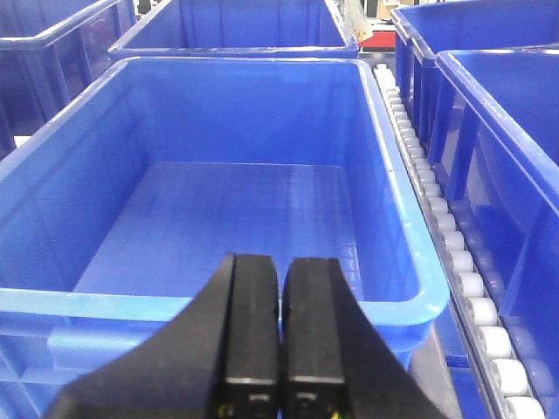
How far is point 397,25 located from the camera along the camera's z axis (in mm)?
784

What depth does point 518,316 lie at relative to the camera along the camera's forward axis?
39.2cm

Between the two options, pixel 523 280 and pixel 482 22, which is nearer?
pixel 523 280

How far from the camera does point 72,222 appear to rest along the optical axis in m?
0.43

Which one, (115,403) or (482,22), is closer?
(115,403)

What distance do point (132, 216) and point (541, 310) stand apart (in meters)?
0.45

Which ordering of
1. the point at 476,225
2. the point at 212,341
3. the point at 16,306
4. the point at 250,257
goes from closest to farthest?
the point at 212,341 → the point at 250,257 → the point at 16,306 → the point at 476,225

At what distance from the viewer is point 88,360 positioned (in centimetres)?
23.5

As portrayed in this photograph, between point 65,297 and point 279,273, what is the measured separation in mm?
272

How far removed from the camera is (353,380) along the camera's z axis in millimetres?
73

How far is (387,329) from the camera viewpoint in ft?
0.73

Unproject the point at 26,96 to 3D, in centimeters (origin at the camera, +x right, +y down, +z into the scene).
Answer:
(-38.7, -15.1, 70.3)

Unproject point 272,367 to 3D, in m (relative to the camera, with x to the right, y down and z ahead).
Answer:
(0.001, 0.033, 0.081)

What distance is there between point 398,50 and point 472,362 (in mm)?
620

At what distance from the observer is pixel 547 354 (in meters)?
0.35

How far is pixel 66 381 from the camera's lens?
10.57 inches

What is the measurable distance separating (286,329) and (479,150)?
45.5cm

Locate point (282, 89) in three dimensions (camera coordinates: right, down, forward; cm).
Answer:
(2.0, -13.7, 58.8)

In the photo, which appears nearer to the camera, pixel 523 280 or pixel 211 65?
pixel 523 280

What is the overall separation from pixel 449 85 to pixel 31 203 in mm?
499

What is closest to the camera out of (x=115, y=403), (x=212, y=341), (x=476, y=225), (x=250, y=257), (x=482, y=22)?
(x=115, y=403)

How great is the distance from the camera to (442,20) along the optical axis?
34.96 inches

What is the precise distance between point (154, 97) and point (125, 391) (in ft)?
1.90
